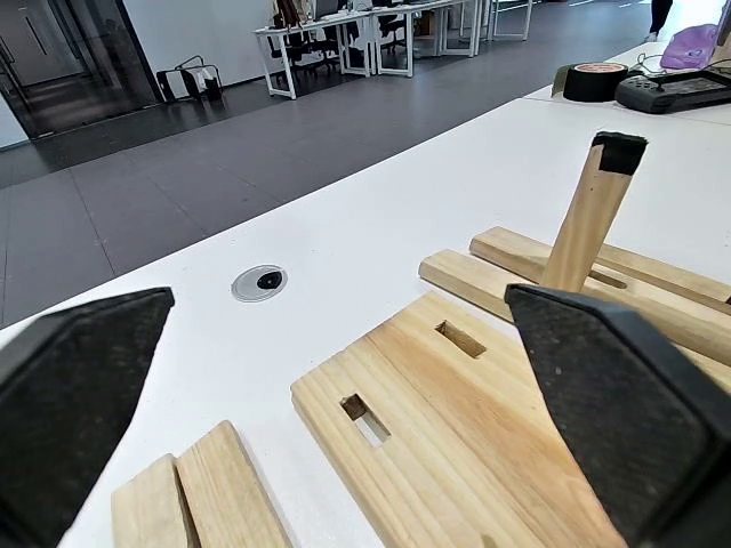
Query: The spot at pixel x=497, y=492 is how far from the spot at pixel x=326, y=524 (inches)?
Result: Approximately 3.7 inches
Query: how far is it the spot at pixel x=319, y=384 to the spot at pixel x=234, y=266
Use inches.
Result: Approximately 9.3 inches
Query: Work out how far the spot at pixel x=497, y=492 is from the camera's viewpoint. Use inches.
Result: Approximately 6.9 inches
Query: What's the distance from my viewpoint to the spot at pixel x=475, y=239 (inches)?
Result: Approximately 14.6 inches
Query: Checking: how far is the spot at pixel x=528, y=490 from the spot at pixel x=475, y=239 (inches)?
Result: Approximately 10.0 inches
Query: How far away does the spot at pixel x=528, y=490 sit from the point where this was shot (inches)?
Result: Approximately 6.9 inches
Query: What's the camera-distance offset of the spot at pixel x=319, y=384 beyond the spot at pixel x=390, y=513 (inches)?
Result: Approximately 2.6 inches
